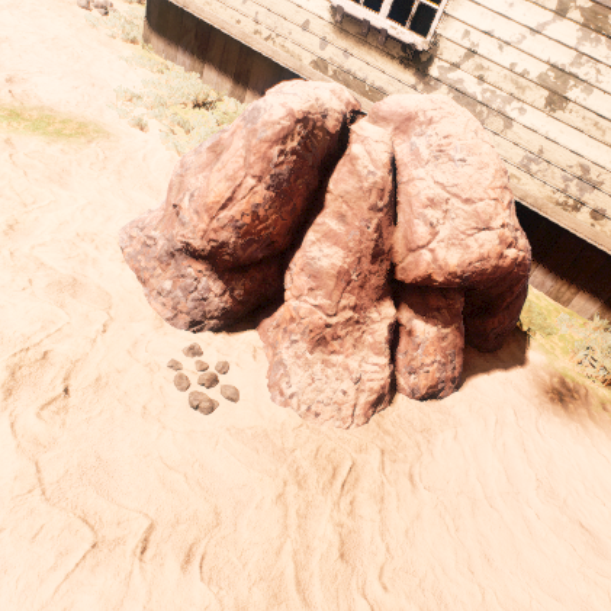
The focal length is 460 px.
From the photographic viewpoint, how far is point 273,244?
3.24 meters

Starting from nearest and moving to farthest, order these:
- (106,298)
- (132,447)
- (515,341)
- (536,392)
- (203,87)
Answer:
(132,447)
(106,298)
(536,392)
(515,341)
(203,87)

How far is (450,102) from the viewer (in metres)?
3.66

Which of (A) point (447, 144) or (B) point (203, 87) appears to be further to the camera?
(B) point (203, 87)

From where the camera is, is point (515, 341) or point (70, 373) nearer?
point (70, 373)

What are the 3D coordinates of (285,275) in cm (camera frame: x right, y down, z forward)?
(-13, -23, 338)

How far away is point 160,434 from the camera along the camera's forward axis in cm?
274

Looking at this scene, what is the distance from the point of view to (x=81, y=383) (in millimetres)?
2841

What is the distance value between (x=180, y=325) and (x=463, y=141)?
8.46 feet

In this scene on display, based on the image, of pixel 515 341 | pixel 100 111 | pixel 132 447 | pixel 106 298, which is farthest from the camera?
pixel 100 111

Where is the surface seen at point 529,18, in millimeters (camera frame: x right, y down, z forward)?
(2322, -2990, 4387)

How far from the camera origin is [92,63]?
6525 millimetres

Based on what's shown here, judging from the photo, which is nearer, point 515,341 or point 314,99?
point 314,99

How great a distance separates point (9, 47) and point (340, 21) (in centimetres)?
404

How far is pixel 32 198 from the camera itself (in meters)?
3.98

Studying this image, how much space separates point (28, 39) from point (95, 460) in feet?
20.6

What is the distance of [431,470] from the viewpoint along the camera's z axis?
3072 millimetres

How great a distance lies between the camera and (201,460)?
8.90 feet

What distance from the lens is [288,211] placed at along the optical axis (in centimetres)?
315

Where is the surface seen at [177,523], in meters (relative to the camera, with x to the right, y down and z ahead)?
(-0.60, 1.06, 2.45)

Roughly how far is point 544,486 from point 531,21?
4.45 meters

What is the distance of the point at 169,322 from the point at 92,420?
2.84ft

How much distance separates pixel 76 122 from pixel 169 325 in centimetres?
306
